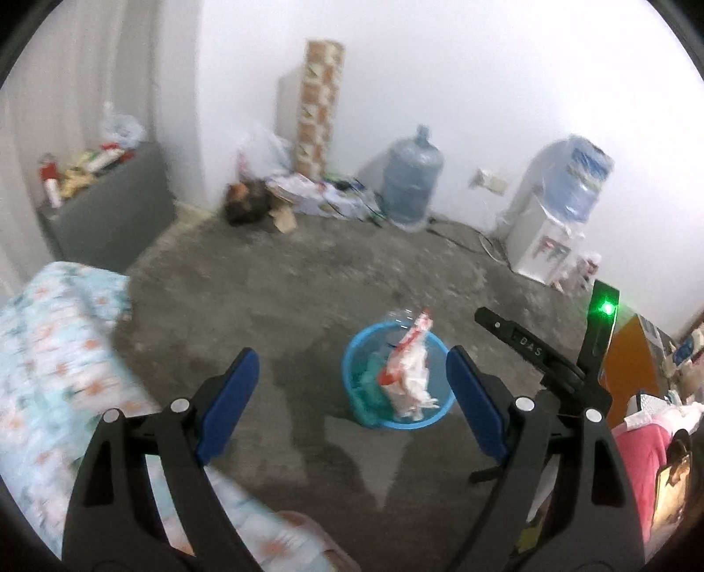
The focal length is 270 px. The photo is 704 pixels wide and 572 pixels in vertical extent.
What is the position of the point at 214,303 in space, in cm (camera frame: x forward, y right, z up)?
(82.9, -46.6, -7.9)

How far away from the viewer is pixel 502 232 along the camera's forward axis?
1.377 metres

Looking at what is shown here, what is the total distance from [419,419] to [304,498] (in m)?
0.354

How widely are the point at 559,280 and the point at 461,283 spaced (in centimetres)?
69.5

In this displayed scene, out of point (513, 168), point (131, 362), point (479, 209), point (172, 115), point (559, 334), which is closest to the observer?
point (131, 362)

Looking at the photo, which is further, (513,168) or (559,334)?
(513,168)

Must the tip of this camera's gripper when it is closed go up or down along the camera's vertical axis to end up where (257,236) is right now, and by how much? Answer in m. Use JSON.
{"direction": "up", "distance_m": 0.218}

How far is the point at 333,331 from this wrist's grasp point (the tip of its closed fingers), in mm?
723

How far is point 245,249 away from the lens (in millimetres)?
1023

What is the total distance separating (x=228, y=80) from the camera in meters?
0.851

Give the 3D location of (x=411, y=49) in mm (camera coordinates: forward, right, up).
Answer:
(888, 267, 1058)

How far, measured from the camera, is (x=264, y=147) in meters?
1.195

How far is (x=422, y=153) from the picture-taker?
1.069 metres

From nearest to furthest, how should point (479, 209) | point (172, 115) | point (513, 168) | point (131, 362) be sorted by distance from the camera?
1. point (131, 362)
2. point (172, 115)
3. point (513, 168)
4. point (479, 209)

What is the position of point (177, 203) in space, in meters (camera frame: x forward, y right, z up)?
(1.174, -0.927, 0.401)

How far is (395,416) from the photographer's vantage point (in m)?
0.483

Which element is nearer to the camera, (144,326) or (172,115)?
(144,326)

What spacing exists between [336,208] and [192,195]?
720 mm

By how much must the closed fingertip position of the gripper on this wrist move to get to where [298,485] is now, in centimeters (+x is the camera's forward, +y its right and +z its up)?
(38.5, -13.3, -47.1)

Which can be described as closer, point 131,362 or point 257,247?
point 131,362

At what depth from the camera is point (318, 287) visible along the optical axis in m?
0.953

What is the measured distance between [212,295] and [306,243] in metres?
0.436

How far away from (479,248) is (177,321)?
4.535ft

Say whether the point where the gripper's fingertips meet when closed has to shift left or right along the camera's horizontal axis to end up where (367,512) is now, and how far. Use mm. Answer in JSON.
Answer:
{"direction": "right", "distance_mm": 36}

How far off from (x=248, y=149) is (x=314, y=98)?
0.408 meters

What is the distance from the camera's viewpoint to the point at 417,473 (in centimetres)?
57.6

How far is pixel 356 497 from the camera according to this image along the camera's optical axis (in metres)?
0.515
